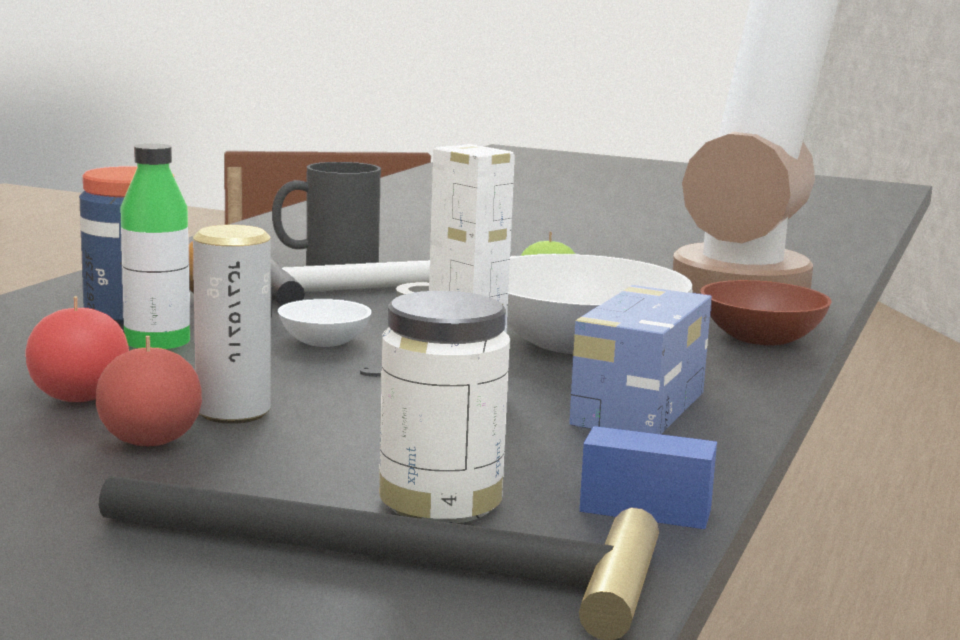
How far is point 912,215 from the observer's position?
1.885m

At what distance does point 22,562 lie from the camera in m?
0.745

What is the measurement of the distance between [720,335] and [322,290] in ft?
1.265

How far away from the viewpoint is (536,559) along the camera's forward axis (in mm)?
733

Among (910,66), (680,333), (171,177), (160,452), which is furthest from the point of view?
(910,66)

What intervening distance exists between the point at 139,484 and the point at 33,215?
19.080ft

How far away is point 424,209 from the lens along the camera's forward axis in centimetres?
178.6

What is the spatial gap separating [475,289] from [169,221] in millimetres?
275

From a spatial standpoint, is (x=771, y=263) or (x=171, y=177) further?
(x=771, y=263)

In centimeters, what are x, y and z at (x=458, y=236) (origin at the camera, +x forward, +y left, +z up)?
(101.1, 1.6, 6.2)

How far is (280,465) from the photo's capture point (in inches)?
35.32

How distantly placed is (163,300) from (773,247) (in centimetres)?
61.4

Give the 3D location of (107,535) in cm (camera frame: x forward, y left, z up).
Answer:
(78.3, 21.3, -12.3)

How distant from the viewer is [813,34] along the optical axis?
1315 millimetres

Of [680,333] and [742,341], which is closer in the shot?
[680,333]

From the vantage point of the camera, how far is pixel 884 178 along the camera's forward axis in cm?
525.9

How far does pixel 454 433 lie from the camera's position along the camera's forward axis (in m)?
0.796
